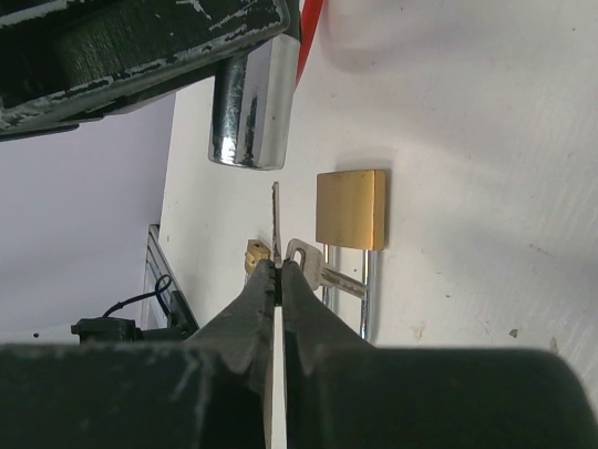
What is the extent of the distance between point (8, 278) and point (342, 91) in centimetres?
69.4

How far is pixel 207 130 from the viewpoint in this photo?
0.510m

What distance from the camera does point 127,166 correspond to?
732mm

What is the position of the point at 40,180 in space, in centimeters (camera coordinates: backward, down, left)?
(-67.2, -7.1, 41.5)

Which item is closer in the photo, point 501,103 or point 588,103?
point 588,103

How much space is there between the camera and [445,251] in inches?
8.28

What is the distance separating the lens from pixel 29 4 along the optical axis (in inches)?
4.36

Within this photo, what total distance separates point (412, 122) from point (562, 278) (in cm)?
10.6

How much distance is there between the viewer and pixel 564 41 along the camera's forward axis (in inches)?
6.44

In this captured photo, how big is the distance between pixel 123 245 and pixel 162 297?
0.180 m

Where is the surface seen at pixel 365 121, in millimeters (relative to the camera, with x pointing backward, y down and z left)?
(-262, -63, -41)

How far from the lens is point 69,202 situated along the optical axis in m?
0.707

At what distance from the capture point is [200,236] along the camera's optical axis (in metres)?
0.526

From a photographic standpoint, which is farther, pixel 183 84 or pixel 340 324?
pixel 183 84

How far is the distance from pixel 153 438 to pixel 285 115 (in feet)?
0.361

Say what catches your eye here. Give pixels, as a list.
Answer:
- thin key (276,227)

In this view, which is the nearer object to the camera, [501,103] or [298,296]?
[298,296]

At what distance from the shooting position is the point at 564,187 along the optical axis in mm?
163
